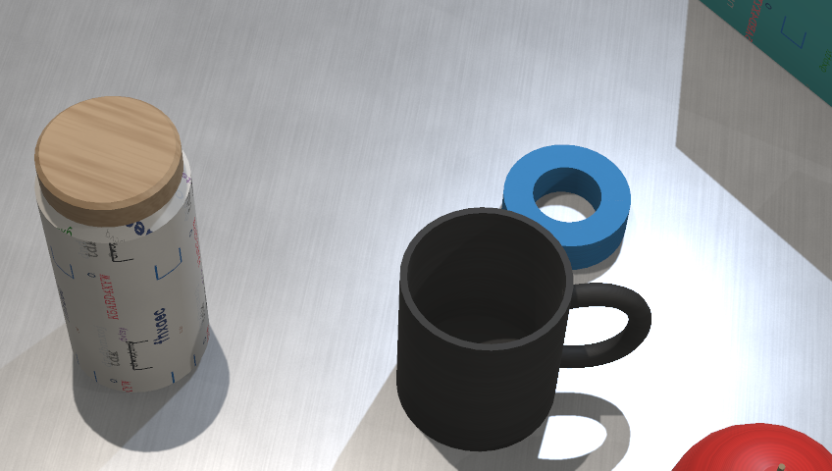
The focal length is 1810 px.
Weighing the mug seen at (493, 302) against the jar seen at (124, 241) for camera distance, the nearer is the jar.
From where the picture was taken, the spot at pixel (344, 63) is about 0.909 metres away.
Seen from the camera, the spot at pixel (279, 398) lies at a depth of 0.794 metres.
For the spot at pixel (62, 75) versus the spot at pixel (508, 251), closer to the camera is the spot at pixel (508, 251).
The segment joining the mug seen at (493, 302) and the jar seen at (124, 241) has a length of 0.185 metres.
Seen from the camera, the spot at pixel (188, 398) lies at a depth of 0.793 metres.
